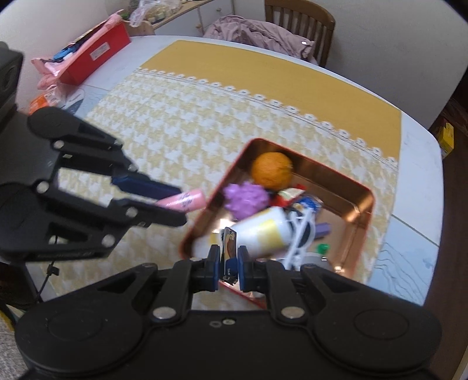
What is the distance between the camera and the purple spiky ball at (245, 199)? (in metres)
0.257m
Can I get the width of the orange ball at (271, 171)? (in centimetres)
5.5cm
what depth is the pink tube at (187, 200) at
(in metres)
0.169m
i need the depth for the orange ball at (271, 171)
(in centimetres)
26.5cm
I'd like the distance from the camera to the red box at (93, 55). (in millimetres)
535mm
